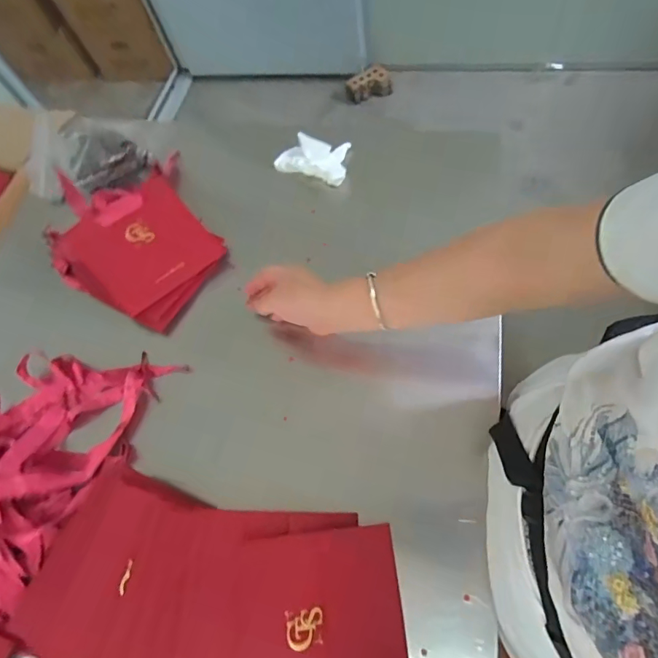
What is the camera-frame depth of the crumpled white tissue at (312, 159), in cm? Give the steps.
Edges: (274, 161), (346, 176)
True size across the line of sight ~ 10.7 cm
Size in pixels = sqrt((346 - 274)**2 + (176 - 161)**2) = 74 px
Focal length ~ 450 px
Distance from the camera = focal length * true size / size in pixels = 450 * 10.7 / 74 = 65.1 cm
